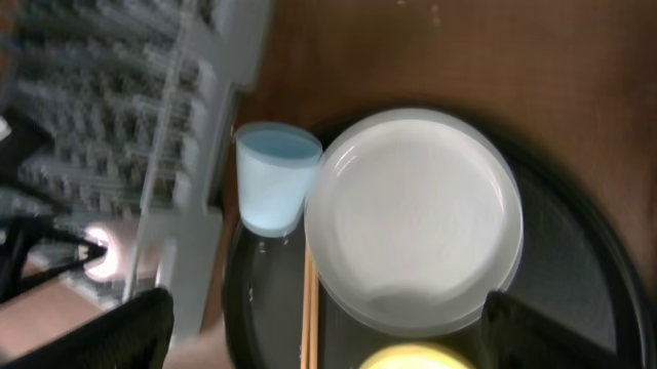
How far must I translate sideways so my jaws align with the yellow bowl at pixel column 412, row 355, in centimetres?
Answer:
Probably 6.8 cm to the right.
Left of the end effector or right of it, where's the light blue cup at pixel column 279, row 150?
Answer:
Left, judging by the image.
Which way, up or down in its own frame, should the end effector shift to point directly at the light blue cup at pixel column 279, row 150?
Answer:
Move down.
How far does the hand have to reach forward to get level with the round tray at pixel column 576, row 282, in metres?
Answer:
That'd be 0.122 m.
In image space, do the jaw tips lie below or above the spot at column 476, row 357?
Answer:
The jaw tips appear above the spot at column 476, row 357 in the photo.
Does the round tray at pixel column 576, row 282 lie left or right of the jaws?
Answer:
That's right.
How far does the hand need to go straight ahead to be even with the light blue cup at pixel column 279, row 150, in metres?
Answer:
Approx. 0.205 m.
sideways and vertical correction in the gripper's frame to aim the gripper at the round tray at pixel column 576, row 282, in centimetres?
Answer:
Move the gripper 18.5 cm to the right and 9.7 cm down.
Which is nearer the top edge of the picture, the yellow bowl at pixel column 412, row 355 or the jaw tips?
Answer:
The jaw tips are nearer the top of the picture than the yellow bowl at pixel column 412, row 355.
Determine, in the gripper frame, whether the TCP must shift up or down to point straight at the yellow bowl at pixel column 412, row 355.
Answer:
Move down.
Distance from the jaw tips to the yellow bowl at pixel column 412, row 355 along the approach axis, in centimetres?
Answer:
Still 11.0 cm.
